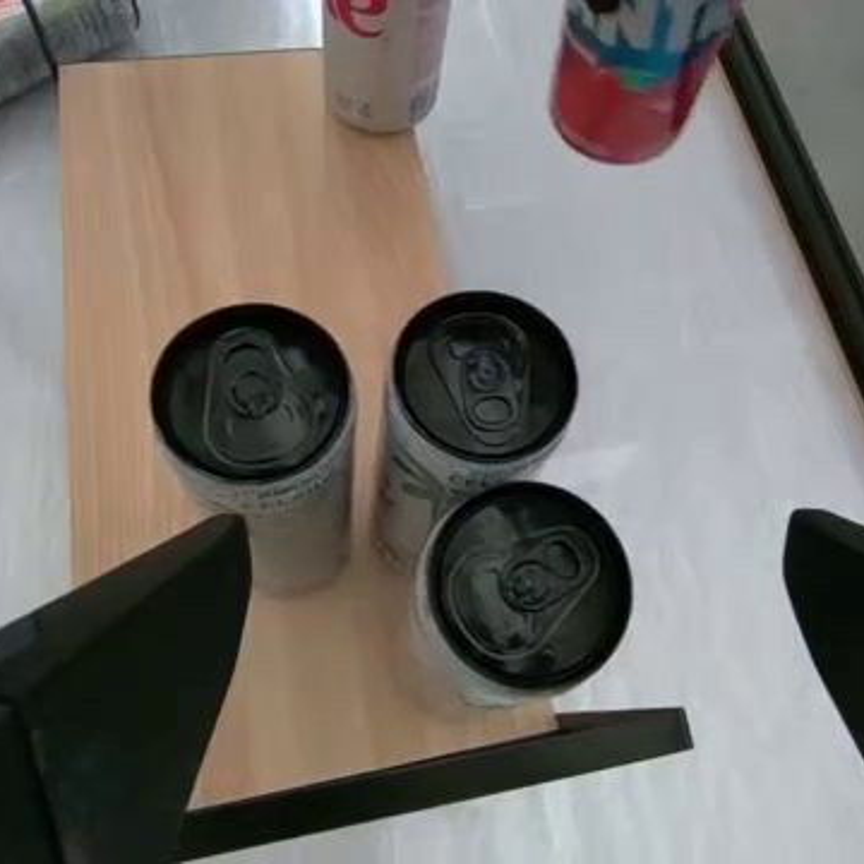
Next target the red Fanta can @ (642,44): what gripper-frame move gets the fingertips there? 6.2 cm to the right, 9.0 cm up and 22.5 cm forward from the fingertips.
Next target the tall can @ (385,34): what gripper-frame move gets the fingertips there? 4.1 cm to the left, 10.4 cm up and 32.6 cm forward from the fingertips.
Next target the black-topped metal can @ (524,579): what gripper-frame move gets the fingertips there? 1.0 cm to the right, 5.1 cm down and 8.0 cm forward from the fingertips.
